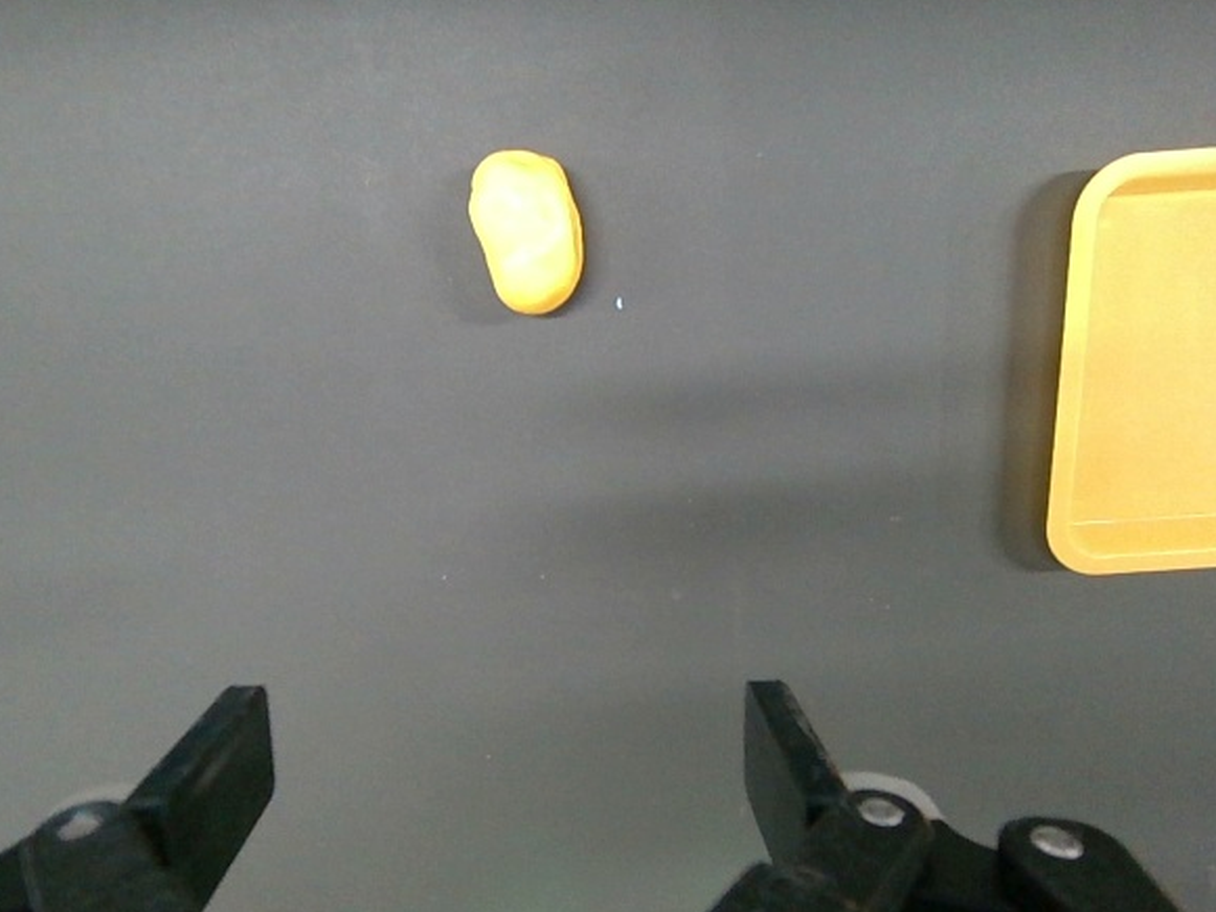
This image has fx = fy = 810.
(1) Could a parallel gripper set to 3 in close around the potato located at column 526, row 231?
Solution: yes
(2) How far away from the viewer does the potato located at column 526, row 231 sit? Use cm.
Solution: about 46.3 cm
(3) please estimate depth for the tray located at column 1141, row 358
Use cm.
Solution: about 51.6 cm
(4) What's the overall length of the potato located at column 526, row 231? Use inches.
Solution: about 3.8 in
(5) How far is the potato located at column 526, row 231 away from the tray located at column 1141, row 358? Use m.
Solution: about 0.402 m
